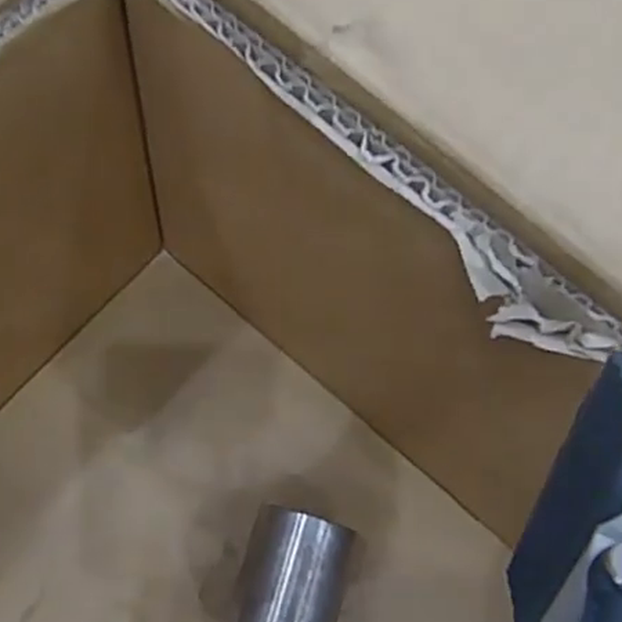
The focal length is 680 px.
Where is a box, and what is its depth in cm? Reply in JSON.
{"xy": [554, 15], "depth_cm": 13.6}
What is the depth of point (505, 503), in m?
0.232
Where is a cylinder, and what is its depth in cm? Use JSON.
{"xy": [292, 585], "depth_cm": 22.3}
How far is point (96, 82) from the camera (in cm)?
16.5
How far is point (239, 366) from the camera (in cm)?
27.2
